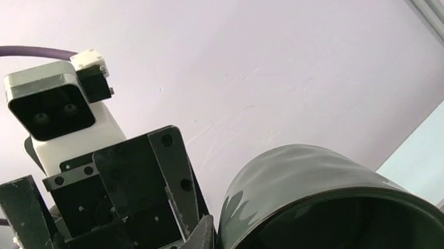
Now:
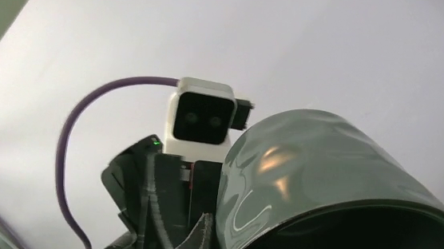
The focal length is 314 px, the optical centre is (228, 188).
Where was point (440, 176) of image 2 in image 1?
[372, 137]
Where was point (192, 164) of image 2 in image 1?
moved
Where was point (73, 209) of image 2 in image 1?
hidden
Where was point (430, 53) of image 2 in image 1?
[366, 22]
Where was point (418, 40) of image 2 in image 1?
[356, 8]
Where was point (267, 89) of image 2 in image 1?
[216, 54]
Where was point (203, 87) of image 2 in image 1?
moved
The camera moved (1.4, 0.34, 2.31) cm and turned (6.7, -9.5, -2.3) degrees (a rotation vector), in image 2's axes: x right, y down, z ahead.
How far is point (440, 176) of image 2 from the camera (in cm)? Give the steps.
Same point in image 1: (372, 137)
Lens distortion: small
Corrected for the turn = (372, 137) rotated by (-6.7, 9.5, 2.3) degrees = (440, 178)
Disparity in y = 178 - 176 = 2 px, too small to triangulate
Estimated depth: about 63.0 cm
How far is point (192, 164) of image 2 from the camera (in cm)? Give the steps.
Same point in image 1: it moved, so can't triangulate
Estimated depth: about 23.2 cm
